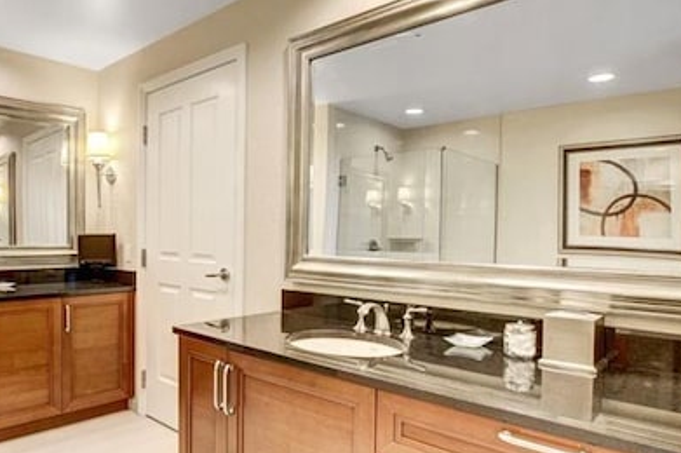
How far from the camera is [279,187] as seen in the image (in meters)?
2.50

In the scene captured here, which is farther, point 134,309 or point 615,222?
point 134,309

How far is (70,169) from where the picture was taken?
3578 mm

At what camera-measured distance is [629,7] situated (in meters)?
1.65

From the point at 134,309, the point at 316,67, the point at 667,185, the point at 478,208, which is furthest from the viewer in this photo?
the point at 134,309

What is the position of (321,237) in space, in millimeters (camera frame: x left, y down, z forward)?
(96, 55, 2348)

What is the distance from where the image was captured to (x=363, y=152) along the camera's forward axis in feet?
7.35

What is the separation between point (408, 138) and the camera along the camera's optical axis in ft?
6.81

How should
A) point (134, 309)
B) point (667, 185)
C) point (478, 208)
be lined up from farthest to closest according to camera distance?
point (134, 309), point (478, 208), point (667, 185)

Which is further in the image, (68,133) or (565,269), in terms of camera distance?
(68,133)

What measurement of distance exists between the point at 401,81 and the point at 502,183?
1.96 feet

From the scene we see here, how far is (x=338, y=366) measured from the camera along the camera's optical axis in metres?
1.46

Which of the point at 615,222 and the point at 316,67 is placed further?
the point at 316,67

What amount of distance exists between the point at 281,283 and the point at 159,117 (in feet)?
4.90

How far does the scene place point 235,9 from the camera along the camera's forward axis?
2.76 metres

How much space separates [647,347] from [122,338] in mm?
2969

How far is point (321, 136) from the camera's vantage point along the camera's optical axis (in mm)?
2365

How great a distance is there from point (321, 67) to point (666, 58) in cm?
129

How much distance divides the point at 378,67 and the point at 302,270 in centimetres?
93

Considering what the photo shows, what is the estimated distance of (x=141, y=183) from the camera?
11.0 feet

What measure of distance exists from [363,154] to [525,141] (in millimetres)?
673

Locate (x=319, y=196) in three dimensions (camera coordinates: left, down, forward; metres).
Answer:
(0.11, -0.13, 2.37)

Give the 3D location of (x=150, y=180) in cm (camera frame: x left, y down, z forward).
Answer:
(124, -30, 329)
